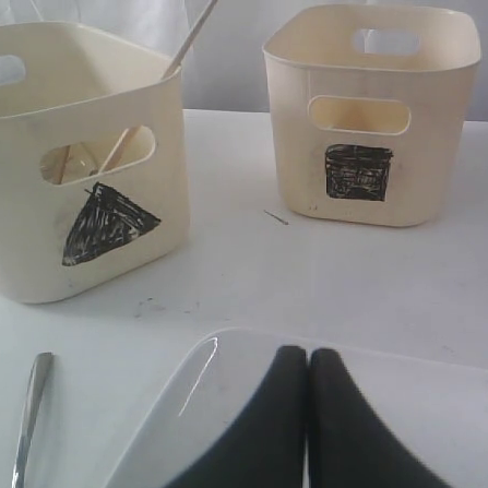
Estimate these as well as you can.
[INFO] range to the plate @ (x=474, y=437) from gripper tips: 9 in
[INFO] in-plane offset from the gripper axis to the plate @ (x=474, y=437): right 4 in, down 6 in
